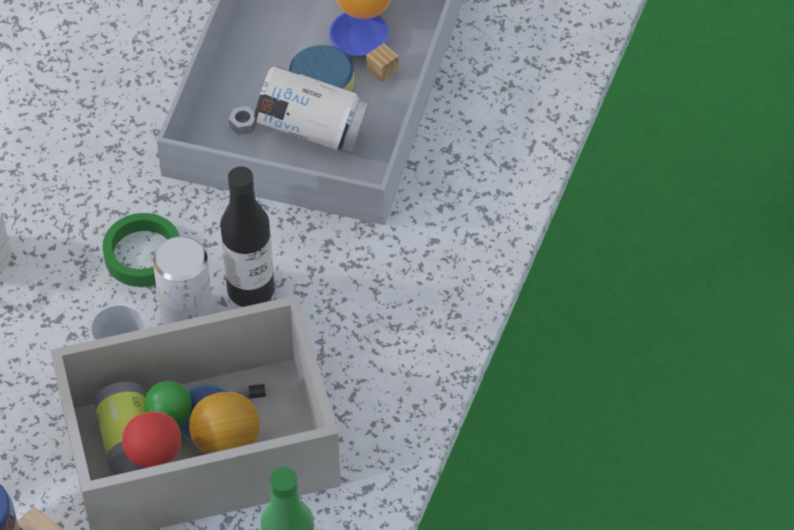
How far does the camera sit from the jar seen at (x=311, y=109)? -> 3.36 m.
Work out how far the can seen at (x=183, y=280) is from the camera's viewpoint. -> 3.17 m.
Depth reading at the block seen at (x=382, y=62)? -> 3.47 m.
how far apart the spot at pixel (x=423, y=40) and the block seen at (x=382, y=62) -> 0.09 m.
